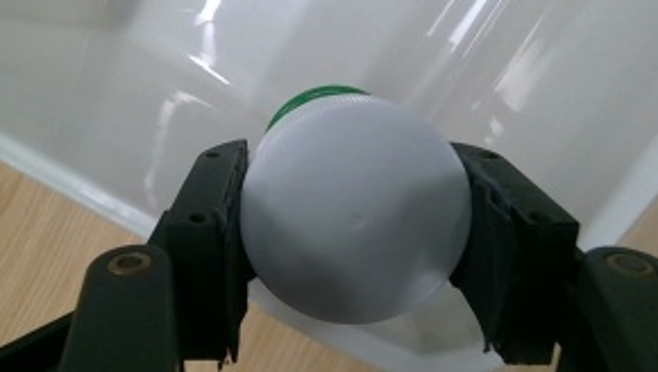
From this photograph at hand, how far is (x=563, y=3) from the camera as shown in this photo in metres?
0.203

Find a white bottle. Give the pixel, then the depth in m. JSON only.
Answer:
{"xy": [352, 237], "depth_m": 0.090}

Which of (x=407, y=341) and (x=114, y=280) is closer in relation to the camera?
(x=114, y=280)

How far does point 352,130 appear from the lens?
0.284ft

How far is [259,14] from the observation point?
0.679 feet

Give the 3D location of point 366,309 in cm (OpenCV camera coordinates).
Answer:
(0.7, 2.3, 9.3)

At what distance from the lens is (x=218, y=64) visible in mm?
214

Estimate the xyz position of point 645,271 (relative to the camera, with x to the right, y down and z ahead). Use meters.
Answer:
(0.044, 0.012, 0.072)

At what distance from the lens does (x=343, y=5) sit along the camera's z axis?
0.674 ft

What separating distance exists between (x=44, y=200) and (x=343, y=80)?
0.523 feet

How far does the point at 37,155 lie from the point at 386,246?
75mm

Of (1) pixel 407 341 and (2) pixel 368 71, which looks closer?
(1) pixel 407 341

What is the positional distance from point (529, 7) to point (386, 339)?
16.5cm

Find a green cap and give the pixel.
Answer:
(327, 91)

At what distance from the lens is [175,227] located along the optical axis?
0.074 meters

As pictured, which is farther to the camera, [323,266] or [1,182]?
[1,182]

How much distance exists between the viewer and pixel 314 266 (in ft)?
0.296

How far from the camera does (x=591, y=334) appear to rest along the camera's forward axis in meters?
0.071

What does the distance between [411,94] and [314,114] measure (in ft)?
0.452
